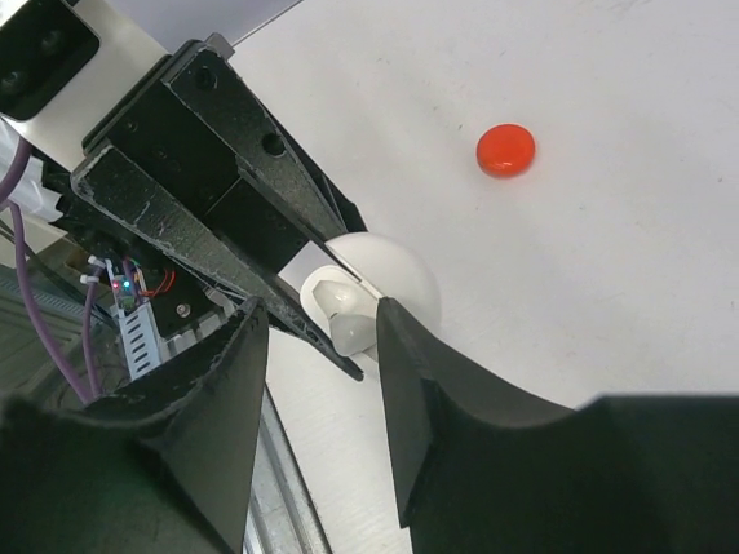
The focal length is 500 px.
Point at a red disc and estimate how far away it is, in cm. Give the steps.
Pixel: (504, 150)
Endpoints: (476, 150), (535, 150)
Span in the image = 535 - 476 = 59 px
Actual span ≈ 4.9 cm
Depth = focal length · actual span / span in the image = 500 · 4.9 / 59 = 41.5 cm
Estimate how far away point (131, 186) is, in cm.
17.6
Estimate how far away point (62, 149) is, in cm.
18.5
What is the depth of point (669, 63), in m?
0.43
